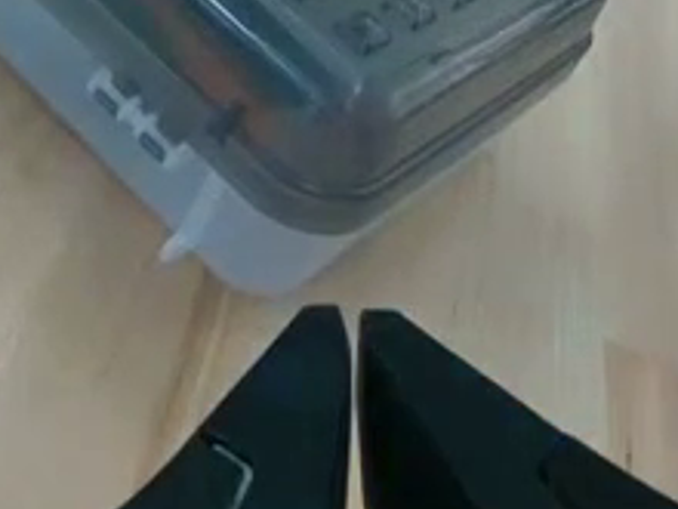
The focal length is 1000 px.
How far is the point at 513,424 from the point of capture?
0.260 ft

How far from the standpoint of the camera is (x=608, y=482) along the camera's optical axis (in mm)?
70

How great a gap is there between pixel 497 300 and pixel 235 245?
0.205 feet

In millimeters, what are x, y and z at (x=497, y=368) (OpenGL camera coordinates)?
(31, -22, -204)

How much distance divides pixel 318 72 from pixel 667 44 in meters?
0.176

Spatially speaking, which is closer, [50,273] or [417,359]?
[417,359]

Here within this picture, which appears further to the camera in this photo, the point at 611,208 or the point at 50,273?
the point at 611,208

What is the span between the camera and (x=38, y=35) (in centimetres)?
18.6

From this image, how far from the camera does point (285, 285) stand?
18.7 centimetres

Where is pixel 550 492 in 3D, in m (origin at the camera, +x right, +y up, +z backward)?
(0.014, -0.016, -0.069)

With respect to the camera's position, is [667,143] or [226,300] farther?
[667,143]

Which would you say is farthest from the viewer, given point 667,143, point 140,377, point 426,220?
point 667,143

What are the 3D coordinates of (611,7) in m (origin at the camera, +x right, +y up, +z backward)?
(0.082, 0.074, -0.302)

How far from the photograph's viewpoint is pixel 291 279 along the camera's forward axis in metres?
0.185

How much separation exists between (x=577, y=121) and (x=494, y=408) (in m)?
0.193

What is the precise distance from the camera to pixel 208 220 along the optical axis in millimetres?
181

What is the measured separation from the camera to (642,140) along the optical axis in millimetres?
269

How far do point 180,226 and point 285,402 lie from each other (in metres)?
0.110

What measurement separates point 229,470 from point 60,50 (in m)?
0.135

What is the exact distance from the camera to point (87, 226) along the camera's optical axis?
0.181 metres

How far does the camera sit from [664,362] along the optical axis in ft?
0.721

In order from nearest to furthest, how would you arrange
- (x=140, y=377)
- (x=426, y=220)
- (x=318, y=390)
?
(x=318, y=390)
(x=140, y=377)
(x=426, y=220)

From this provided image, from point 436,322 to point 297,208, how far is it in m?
0.047
